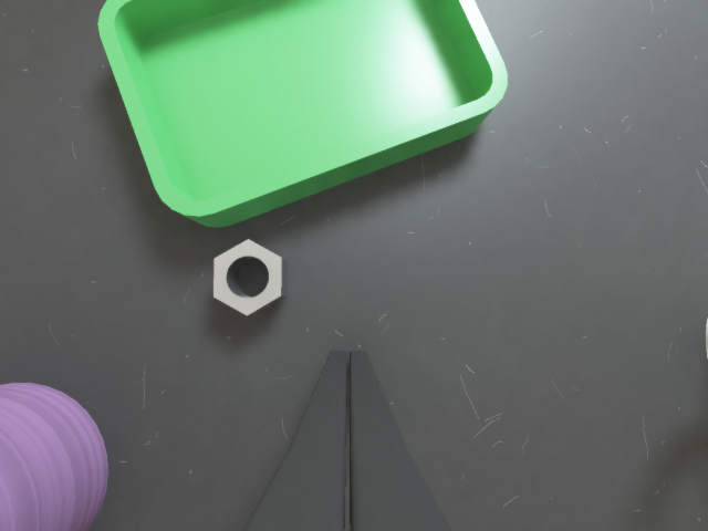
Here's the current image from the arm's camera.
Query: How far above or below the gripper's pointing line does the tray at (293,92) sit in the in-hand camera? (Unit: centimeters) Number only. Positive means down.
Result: -11.2
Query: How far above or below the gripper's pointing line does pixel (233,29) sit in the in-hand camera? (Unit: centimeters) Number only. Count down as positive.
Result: -14.1
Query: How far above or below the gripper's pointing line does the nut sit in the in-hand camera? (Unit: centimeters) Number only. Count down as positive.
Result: -3.7
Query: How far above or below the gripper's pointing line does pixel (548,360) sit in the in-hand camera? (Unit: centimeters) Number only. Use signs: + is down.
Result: 0.4
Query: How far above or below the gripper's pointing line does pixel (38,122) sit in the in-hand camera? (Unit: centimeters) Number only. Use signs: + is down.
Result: -9.8
